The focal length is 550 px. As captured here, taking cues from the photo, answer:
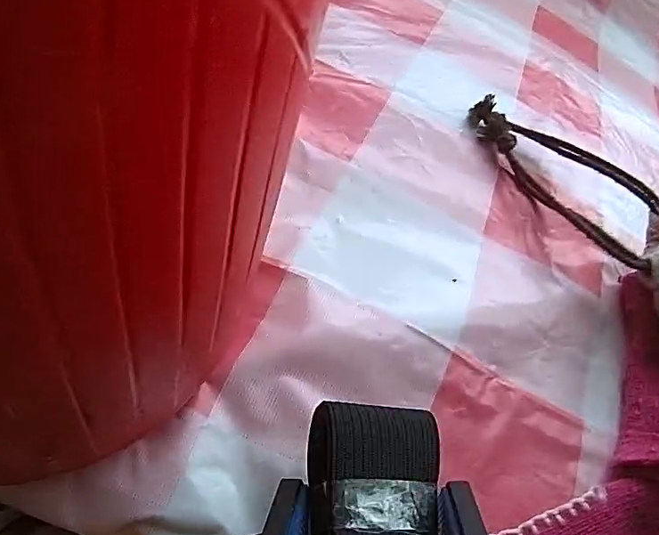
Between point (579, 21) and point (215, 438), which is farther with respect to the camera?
point (579, 21)

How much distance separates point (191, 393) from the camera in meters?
0.126

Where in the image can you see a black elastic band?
[376, 527]

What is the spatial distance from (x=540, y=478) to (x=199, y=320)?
116 mm

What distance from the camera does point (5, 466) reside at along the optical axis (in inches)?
3.63

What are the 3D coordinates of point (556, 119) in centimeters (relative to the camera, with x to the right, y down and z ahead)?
(11.9, -8.3, 27.0)

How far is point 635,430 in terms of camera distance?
0.534 ft

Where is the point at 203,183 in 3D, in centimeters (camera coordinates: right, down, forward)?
(-1.6, -1.1, 6.9)

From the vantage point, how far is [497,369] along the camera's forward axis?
6.57 inches

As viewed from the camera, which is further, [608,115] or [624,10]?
[624,10]

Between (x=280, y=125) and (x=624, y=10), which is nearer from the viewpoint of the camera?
(x=280, y=125)

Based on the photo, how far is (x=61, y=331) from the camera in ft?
0.221

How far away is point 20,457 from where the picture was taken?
3.56 inches

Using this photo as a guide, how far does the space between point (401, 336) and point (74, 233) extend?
4.65 inches

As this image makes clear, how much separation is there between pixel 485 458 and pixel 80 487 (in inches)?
4.40

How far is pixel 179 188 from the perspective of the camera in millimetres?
66

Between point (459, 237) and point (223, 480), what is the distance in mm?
119

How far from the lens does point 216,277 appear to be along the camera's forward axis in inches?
3.56
